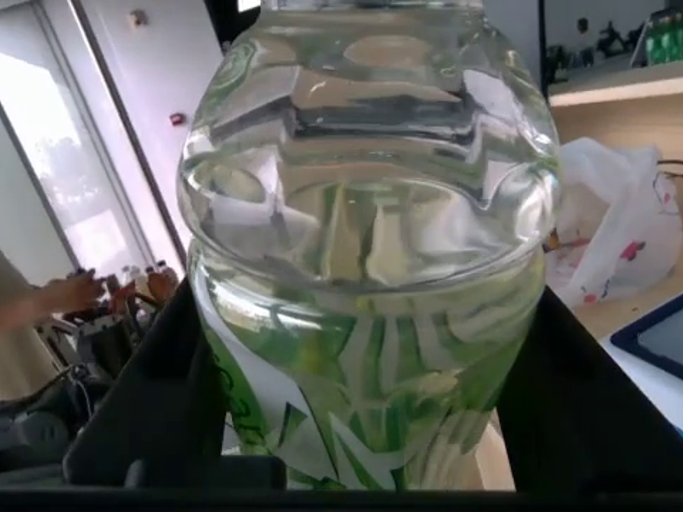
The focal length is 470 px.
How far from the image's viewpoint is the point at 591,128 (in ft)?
2.989

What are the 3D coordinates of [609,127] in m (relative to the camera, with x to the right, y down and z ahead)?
(0.492, -0.237, 0.866)

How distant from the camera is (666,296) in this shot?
46.9 centimetres

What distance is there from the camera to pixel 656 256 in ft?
1.625

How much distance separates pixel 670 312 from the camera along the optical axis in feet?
1.079

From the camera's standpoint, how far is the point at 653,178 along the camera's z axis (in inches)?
19.34

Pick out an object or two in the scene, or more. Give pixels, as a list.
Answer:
- bottle (364, 285)

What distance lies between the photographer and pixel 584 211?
0.613 meters

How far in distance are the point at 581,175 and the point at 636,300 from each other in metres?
0.193

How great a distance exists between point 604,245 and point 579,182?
0.167 m

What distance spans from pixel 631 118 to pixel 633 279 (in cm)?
45.2

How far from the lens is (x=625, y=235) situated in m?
0.467

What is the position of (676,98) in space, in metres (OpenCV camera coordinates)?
(0.498, -0.234, 0.705)

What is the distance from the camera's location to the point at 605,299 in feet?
1.608
